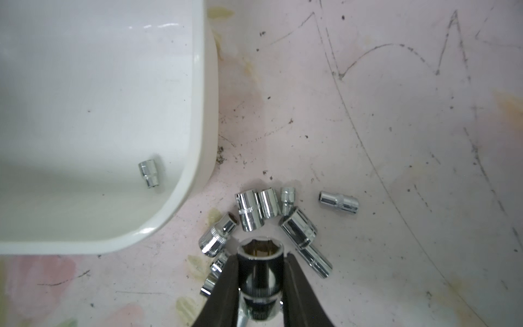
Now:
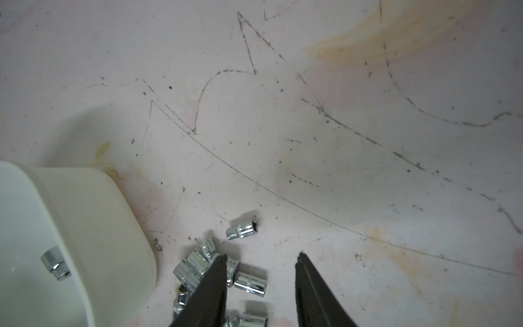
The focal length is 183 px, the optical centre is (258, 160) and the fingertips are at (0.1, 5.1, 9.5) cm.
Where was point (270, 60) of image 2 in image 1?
[458, 74]
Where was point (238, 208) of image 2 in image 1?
[340, 179]
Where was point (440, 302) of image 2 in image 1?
out of view
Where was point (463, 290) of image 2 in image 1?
out of view
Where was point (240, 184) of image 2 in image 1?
[357, 158]
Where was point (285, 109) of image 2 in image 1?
[444, 125]
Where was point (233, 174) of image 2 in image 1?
[355, 145]
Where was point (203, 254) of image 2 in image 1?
[280, 198]
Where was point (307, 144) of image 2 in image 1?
[444, 169]
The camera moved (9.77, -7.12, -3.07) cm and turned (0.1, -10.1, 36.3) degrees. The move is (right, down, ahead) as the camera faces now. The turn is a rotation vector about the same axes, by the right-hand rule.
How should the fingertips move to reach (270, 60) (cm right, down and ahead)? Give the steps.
Same point in image 1: (458, 74)
Lens distortion: small
With the camera's turn undone = (458, 74) rotated by (-0.1, 10.1, -36.3) degrees = (423, -76)
Parallax in x = 423 - 270 = 153 px
Pixels from centre = 423 - 258 = 165 px
Depth = (focal length * move right - pixels from centre * move ahead) / parallax = (183 * 9.77 - 165 * (-3.07)) / 153 = (1787.91 - (-506.55)) / 153 = 2294.46 / 153 = 15.0 cm
Right of the camera: about 1.0 cm
Down from the camera: about -7.6 cm
Offset = (right, down, depth) - fingertips = (1.0, -7.6, 15.0) - (0.1, 5.1, 9.5) = (0.9, -12.7, 5.5) cm
Would the fingertips close on that exact spot? no
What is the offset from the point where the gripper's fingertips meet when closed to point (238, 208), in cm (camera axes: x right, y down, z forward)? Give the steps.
Same point in image 1: (340, 179)
Lens distortion: small
With the camera's turn undone = (340, 179) rotated by (-0.1, 10.1, -36.3) degrees = (375, 113)
Parallax in x = 375 - 238 = 137 px
Pixels from centre = 375 - 258 = 117 px
Depth = (focal length * move right - pixels from centre * move ahead) / parallax = (183 * 9.77 - 117 * (-3.07)) / 137 = (1787.91 - (-359.19)) / 137 = 2147.1 / 137 = 15.7 cm
Right of the camera: about -1.7 cm
Down from the camera: about 3.8 cm
Offset = (right, down, depth) - fingertips = (-1.7, 3.8, 15.7) - (0.1, 5.1, 9.5) = (-1.8, -1.3, 6.2) cm
Would the fingertips close on that exact spot? no
